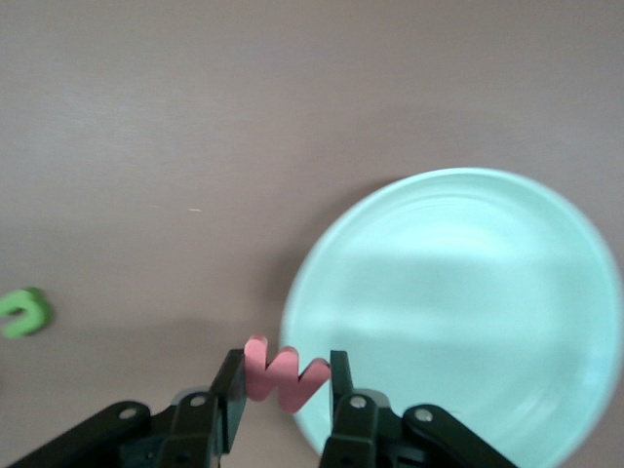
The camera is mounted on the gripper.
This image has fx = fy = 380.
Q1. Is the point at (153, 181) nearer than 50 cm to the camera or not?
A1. Yes.

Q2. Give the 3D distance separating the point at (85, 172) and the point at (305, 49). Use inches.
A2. 5.7 in.

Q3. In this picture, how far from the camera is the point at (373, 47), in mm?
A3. 218 mm.

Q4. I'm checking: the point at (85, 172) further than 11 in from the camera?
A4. No.

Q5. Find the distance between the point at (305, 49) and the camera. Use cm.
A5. 21.5 cm.

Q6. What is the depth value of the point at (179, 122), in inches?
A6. 8.4 in.

